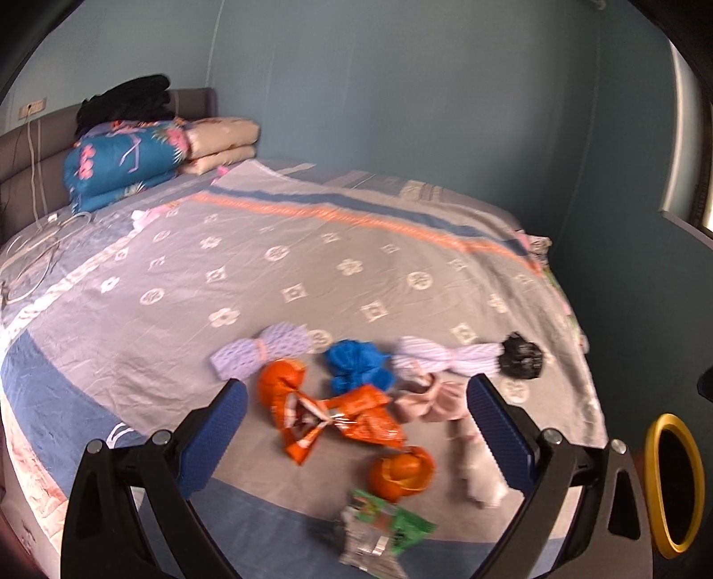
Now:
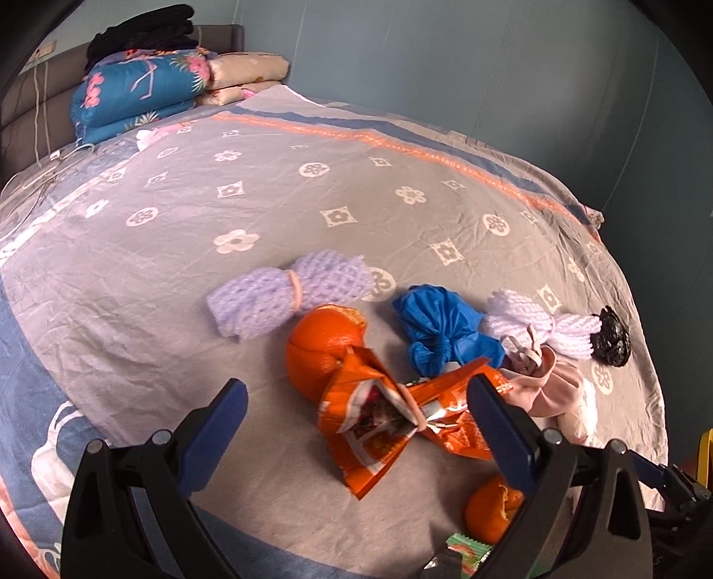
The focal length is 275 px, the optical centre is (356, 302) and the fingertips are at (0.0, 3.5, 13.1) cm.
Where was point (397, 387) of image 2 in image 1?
[313, 400]
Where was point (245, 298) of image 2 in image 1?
[233, 357]
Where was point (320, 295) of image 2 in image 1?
[277, 353]
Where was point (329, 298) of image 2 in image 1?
[283, 354]
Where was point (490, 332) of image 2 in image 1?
[391, 367]
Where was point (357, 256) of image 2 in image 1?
[301, 325]
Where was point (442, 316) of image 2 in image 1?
[354, 360]
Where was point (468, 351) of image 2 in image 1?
[367, 380]
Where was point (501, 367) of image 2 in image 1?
[397, 389]
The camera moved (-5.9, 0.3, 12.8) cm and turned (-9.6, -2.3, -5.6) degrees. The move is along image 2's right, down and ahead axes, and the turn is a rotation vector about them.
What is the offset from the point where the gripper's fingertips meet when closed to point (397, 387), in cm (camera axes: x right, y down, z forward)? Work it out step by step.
Match in image 1: (313, 400)
Lens distortion: too large to triangulate
Depth by eye ≈ 12.1 cm
Right of the camera ≈ 1.9 cm
Down from the camera ≈ 3.9 cm
From the fingertips = (right, down, depth) - fingertips = (1.9, 3.9, 12.1) - (0.0, 3.5, 13.1) = (1.9, 0.4, -1.0) cm
Would closing now pinch that exact spot? yes
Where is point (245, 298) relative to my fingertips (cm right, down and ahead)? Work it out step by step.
Match in image 1: (233, 357)
Lens distortion: small
With the camera's turn undone = (233, 357) rotated by (9.6, 2.3, 5.6) degrees = (245, 298)
Disparity in x = 245 - 245 = 0 px, too small to triangulate
Depth by eye ≈ 17.0 cm
Right of the camera ≈ -7.3 cm
Down from the camera ≈ -0.3 cm
From the fingertips = (right, down, depth) - fingertips = (-7.3, -0.3, 17.0) - (0.0, 3.5, 13.1) = (-7.3, -3.8, 3.9) cm
Would closing now pinch that exact spot? no
